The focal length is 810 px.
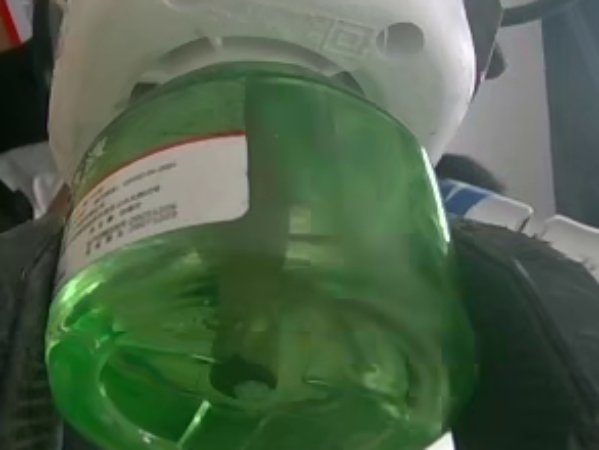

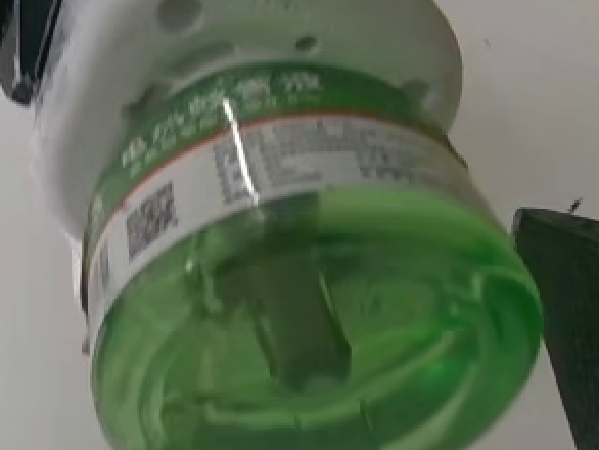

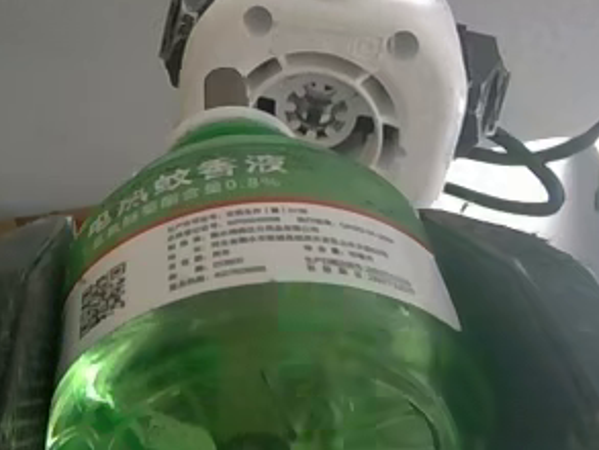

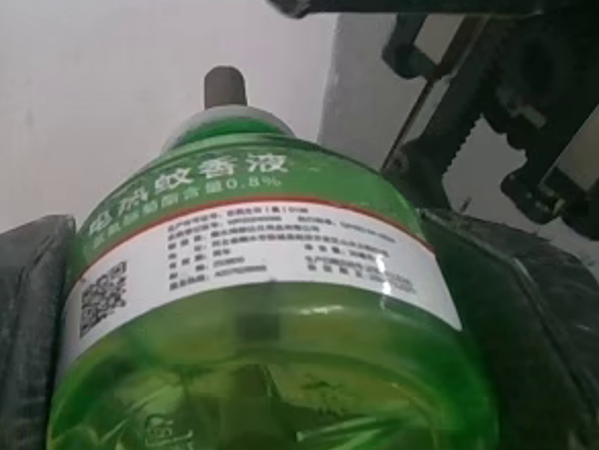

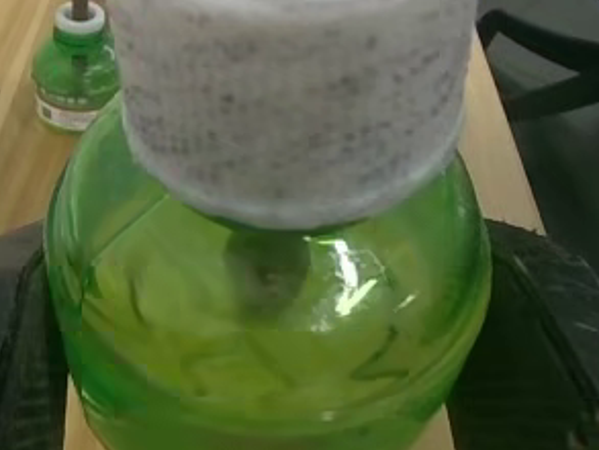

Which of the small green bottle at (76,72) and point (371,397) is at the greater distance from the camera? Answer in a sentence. Comparing the small green bottle at (76,72) with point (371,397), the object at greater depth is the small green bottle at (76,72).
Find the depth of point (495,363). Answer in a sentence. The estimated depth of point (495,363) from the camera is 7.9 cm.
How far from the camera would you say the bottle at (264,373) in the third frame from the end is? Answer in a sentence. The bottle at (264,373) in the third frame from the end is at a depth of 7.1 cm.
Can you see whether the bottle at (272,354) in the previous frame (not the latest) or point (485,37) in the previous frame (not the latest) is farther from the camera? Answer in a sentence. Comparing point (485,37) in the previous frame (not the latest) and the bottle at (272,354) in the previous frame (not the latest), the more distant object is point (485,37) in the previous frame (not the latest).
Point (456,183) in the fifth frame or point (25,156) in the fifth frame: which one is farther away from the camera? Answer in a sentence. In terms of distance to the camera, between point (456,183) in the fifth frame and point (25,156) in the fifth frame the larger belongs to point (25,156) in the fifth frame.
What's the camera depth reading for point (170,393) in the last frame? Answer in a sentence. Judging by eye, point (170,393) in the last frame is 7.0 cm from the camera.
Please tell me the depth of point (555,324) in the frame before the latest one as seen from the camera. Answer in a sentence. Point (555,324) in the frame before the latest one sits 7.2 cm from the camera.
